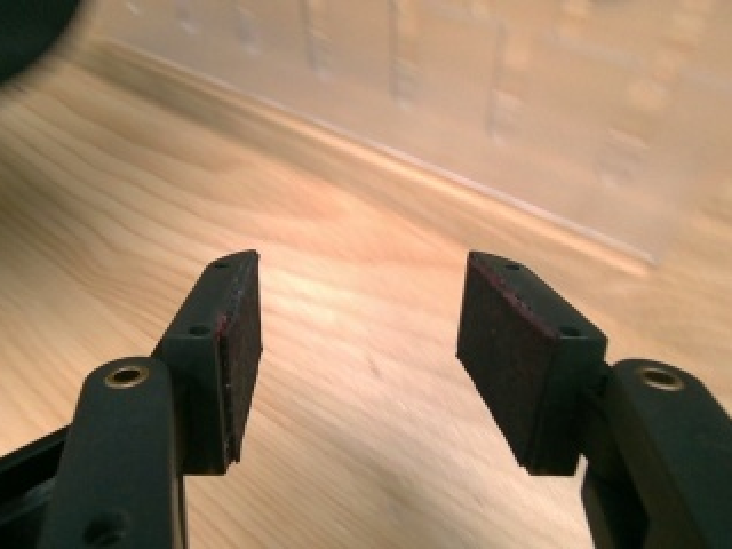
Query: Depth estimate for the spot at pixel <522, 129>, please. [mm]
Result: Looks like 192 mm.
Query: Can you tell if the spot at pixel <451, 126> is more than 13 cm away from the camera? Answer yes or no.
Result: yes
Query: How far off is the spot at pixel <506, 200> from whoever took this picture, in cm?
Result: Depth: 21.3 cm.
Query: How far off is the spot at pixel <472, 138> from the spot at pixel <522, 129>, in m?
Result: Straight line: 0.020 m.
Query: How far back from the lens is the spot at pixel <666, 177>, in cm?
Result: 17.9 cm.
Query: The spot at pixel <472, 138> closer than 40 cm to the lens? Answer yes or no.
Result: yes
